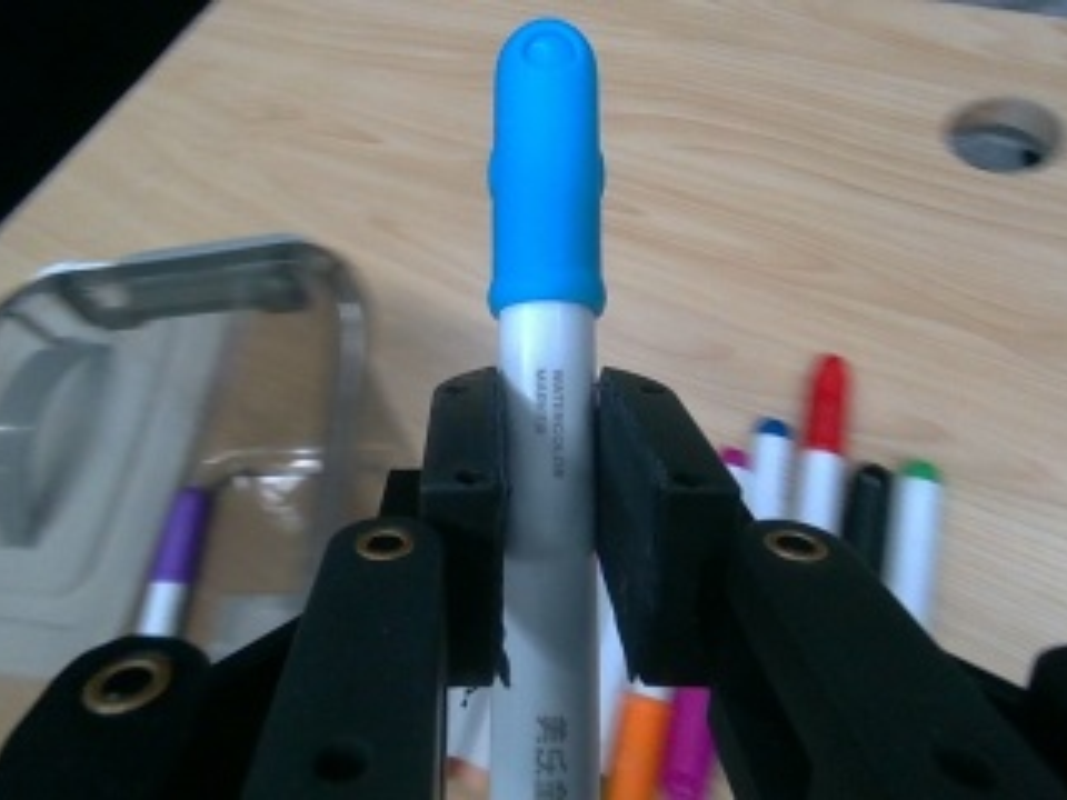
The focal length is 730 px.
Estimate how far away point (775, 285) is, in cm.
34.2
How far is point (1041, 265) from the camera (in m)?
0.314
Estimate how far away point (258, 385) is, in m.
0.390
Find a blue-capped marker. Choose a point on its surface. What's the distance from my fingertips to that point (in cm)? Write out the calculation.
Where the fingertips would meet: pixel (533, 441), depth ≈ 11.2 cm
Blue-capped marker: pixel (548, 251), depth ≈ 9.7 cm
Ahead = object depth − fingertip depth = 9.7 − 11.2 = -1.5 cm
Right of the fingertips ≈ 0.1 cm
Down from the fingertips ≈ -2.6 cm
Straight-line distance = √(ahead² + right² + down²) = √((-1.5)² + 0.1² + (-2.6)²) = 3.0 cm
